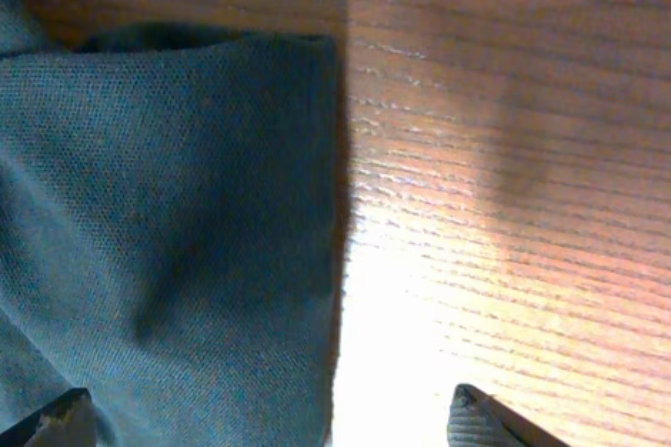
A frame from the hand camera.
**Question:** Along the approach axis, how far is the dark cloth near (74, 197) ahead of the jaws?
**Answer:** 1.5 inches

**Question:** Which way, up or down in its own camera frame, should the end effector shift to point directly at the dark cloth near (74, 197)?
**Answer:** up

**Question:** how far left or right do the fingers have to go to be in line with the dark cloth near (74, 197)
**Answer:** left by 1.9 inches

